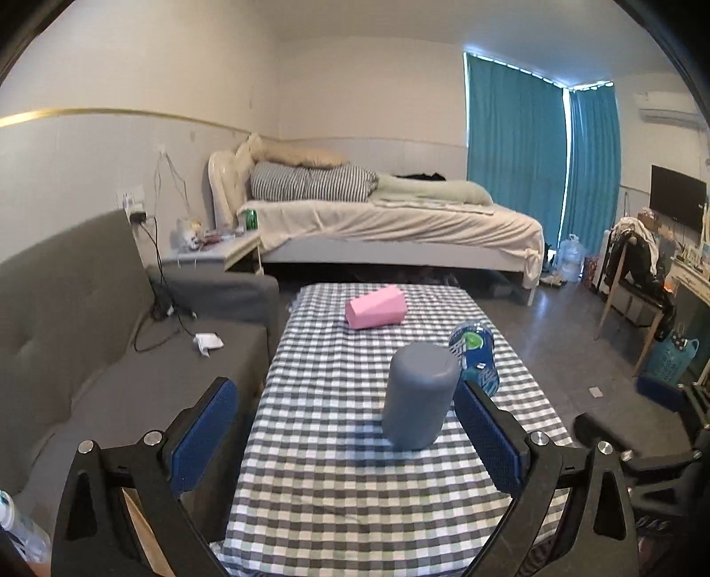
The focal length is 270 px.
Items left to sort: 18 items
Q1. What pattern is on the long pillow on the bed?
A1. Dark and light stripes

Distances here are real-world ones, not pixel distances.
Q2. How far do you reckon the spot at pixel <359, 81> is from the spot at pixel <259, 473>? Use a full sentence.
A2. The spot at pixel <259, 473> lies at a distance from the spot at pixel <359, 81> of about 3.28 m.

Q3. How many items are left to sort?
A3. There are 18 items left to sort.

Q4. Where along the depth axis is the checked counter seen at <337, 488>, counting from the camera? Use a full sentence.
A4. Seen from the camera, the checked counter seen at <337, 488> lies at a depth of 0.22 m.

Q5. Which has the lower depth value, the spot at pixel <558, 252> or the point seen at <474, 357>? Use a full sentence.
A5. Of the spot at pixel <558, 252> and the point seen at <474, 357>, nearest the camera position is the point seen at <474, 357>.

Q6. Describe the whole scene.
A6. This is a room with a grey sofa on the left, a bed along the back and teal curtains by the window. In the middle is a table with a checked cloth, holding a pink object, a grey cylinder and a blue can. Black gripper parts with blue pads show at the bottom of the view.

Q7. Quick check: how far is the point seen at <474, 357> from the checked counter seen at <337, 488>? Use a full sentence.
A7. The actual distance between the point seen at <474, 357> and the checked counter seen at <337, 488> is close to 0.21 m.

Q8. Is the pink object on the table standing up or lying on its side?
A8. The pink object is lying on its side.

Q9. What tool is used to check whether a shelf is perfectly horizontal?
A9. A spirit level

